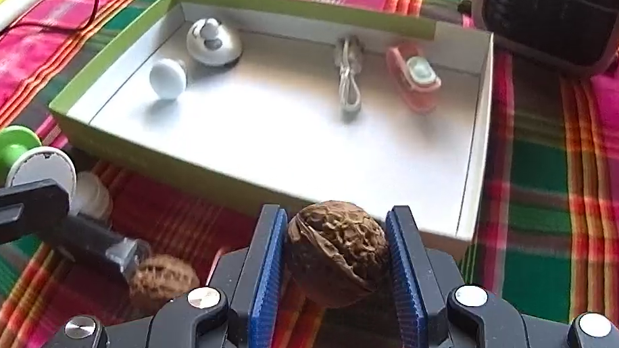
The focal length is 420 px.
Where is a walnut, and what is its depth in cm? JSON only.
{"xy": [336, 250], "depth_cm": 10.1}
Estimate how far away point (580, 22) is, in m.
0.234
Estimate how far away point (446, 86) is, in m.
0.259
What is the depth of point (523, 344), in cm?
6.1
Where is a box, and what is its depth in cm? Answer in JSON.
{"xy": [257, 131], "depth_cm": 23.8}
